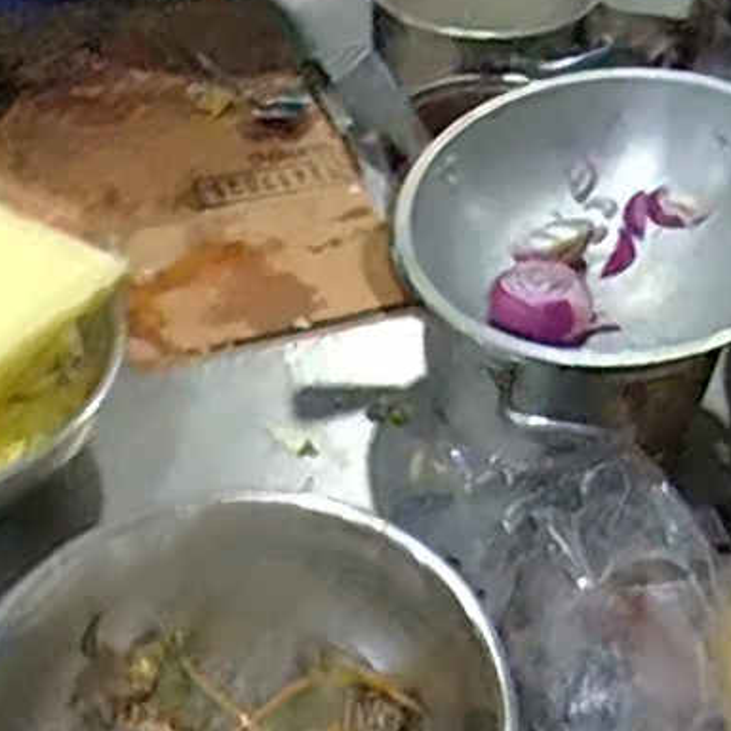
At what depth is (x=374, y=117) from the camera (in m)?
0.794

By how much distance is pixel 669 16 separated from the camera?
1.256 meters

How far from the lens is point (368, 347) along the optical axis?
83.2 centimetres

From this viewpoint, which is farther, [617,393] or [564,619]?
[617,393]

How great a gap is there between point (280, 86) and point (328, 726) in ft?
2.311

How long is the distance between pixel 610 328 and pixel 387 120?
0.711 feet

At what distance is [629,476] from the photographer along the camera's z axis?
0.604 m

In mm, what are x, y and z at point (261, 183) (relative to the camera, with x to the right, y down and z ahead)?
(-91, -159, 984)

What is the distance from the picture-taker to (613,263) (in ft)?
2.428

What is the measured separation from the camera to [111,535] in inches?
22.14

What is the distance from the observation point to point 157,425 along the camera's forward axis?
2.450ft

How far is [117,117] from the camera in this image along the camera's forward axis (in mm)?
1034

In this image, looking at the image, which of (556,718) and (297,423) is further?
(297,423)

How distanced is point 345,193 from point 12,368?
0.403 meters

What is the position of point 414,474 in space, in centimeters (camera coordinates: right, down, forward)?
(3.1, 7.1, 69.5)

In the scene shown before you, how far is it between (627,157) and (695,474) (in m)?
0.219

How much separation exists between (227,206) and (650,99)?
379 millimetres

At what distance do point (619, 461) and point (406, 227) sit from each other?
200 mm

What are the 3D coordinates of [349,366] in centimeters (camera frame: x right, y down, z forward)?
(-1.2, 0.2, 82.4)

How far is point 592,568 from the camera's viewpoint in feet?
1.913
